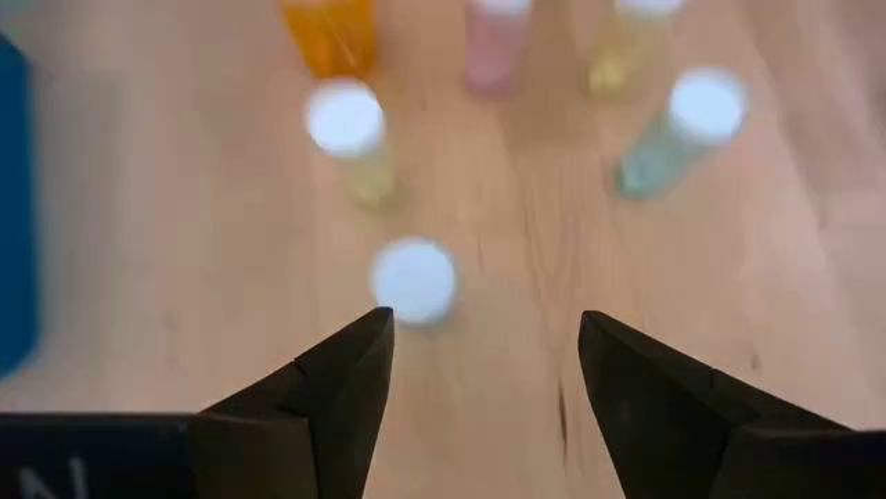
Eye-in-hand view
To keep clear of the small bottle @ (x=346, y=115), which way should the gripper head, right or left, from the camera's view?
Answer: Right.
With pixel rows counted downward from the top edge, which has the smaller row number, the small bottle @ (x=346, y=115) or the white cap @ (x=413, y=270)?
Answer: The small bottle.
